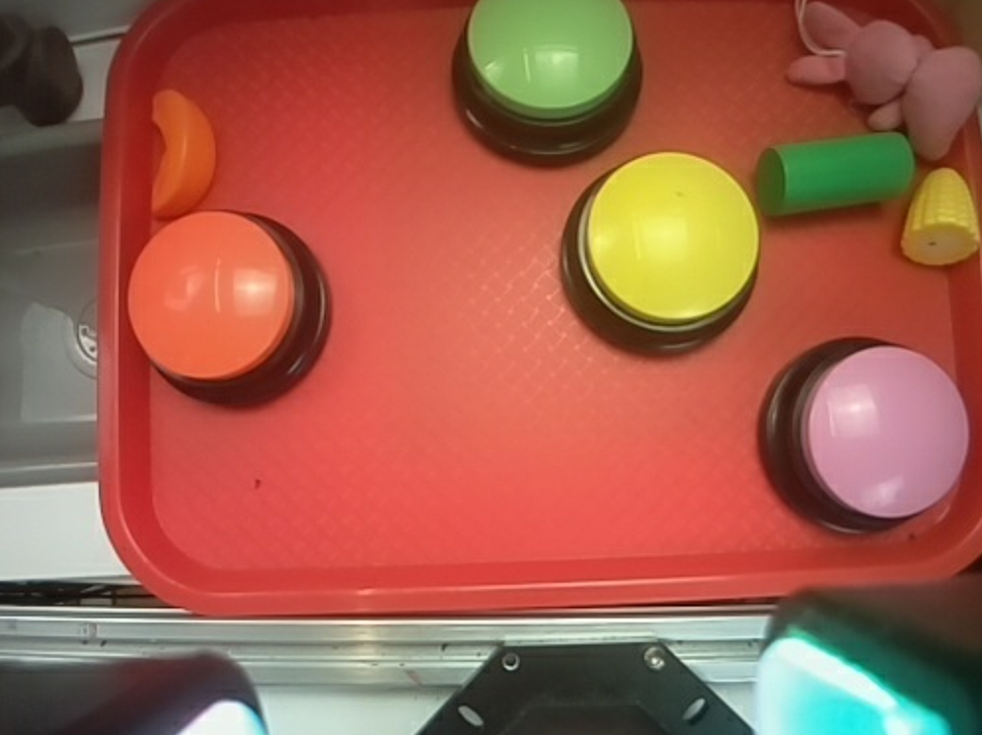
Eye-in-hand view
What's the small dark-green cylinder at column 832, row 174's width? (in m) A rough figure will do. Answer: 0.03 meters
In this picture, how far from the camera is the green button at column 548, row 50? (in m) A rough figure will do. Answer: 0.28 meters
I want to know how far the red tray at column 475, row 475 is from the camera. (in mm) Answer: 304 millimeters
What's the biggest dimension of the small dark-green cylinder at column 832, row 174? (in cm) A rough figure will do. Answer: 7 centimeters
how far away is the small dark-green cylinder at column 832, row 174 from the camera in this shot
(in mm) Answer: 276 millimeters
